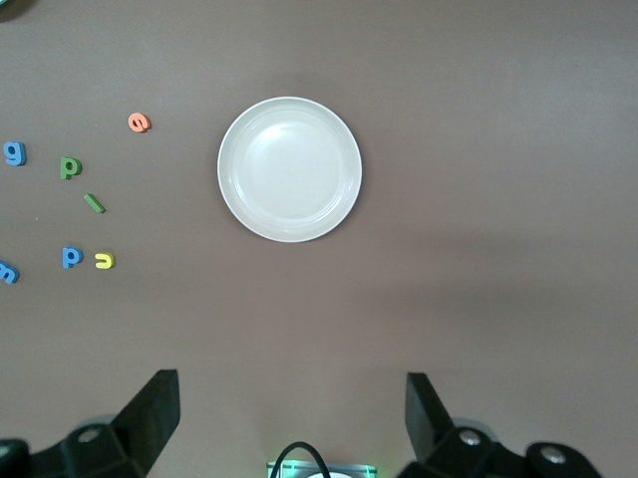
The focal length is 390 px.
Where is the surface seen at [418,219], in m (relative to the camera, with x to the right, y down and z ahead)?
(0.142, -0.031, 0.569)

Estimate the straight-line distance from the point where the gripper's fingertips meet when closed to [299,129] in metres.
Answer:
0.428

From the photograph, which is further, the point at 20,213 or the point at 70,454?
the point at 20,213

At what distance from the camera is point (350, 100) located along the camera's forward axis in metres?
0.531

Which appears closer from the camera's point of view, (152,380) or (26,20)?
(152,380)

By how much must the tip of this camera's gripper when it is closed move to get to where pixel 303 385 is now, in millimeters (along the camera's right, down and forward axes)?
(-19, 182, 476)

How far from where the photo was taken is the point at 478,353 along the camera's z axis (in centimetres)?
61.8

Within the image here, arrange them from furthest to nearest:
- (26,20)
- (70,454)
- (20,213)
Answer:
(20,213) > (26,20) > (70,454)

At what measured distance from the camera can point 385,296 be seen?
599mm

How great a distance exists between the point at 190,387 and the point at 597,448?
2.303ft

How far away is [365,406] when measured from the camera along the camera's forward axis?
64.8cm

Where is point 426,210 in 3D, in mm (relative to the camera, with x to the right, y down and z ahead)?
(153, -44, 566)

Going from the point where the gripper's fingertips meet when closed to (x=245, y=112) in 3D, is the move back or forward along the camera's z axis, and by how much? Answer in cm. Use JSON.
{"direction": "forward", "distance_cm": 34.7}

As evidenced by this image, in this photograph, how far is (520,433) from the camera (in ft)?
2.147

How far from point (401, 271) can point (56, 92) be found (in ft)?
1.825

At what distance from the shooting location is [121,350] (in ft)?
2.075

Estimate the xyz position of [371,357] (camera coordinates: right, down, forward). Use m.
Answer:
(0.081, 0.189, 0.624)

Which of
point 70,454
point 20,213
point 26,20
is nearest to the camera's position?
point 70,454

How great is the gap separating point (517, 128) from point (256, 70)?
0.371 metres

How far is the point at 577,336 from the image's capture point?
23.95 inches

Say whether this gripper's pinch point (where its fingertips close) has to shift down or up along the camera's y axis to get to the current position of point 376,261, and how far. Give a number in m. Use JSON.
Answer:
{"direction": "up", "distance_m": 0.028}

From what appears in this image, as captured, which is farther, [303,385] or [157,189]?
[303,385]

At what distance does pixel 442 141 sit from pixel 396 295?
23.7cm

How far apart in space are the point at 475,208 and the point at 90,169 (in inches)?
22.28

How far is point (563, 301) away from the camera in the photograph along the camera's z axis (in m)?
0.595

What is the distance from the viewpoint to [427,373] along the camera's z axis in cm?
62.9

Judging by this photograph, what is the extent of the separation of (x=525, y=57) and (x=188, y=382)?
70.8 centimetres
